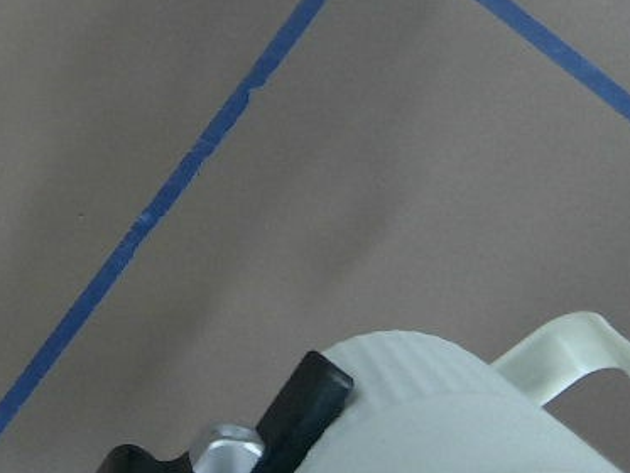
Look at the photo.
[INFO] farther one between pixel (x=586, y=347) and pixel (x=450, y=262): pixel (x=450, y=262)
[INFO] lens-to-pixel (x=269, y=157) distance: 384 mm
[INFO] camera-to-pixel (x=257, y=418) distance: 407 mm
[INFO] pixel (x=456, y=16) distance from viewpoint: 380 mm
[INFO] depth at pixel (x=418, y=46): 381 mm
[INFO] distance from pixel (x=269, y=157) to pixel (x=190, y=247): 60 mm
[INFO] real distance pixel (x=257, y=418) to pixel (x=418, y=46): 203 mm
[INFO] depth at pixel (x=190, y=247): 388 mm
